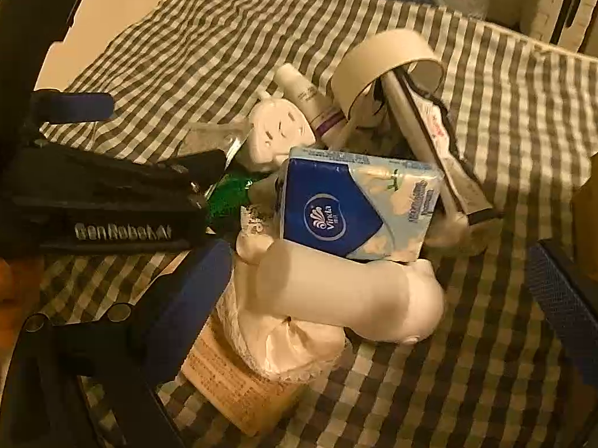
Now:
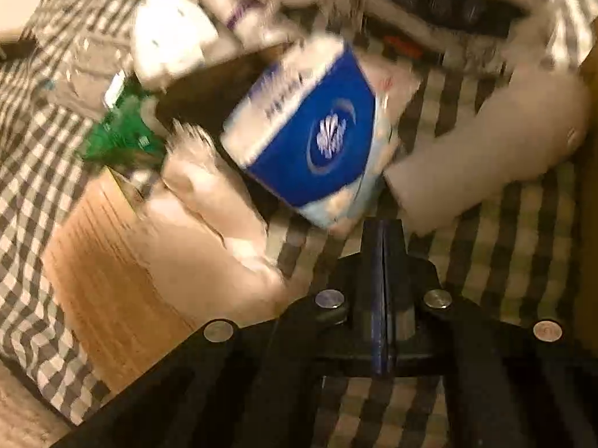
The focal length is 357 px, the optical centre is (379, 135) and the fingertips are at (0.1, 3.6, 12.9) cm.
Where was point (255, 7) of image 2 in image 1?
[340, 120]
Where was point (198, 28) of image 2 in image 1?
[302, 131]
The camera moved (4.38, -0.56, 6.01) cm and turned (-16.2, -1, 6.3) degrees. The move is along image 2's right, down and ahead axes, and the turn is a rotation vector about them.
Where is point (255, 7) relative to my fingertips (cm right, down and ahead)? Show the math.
In image 1: (340, 120)
Lens distortion: too large to triangulate
Estimated depth ≈ 19.1 cm
Right of the camera ≈ -7.3 cm
Down from the camera ≈ -7.6 cm
Offset = (right, down, depth) - fingertips = (-7.3, -7.6, 19.1) - (0.1, 3.6, 12.9) = (-7.4, -11.2, 6.2) cm
Between the fingers? no
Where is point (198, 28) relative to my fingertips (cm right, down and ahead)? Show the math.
In image 1: (302, 131)
Lens distortion: too large to triangulate
Estimated depth ≈ 16.3 cm
Right of the camera ≈ -9.5 cm
Down from the camera ≈ -5.6 cm
Offset = (right, down, depth) - fingertips = (-9.5, -5.6, 16.3) - (0.1, 3.6, 12.9) = (-9.6, -9.2, 3.4) cm
Between the fingers? no
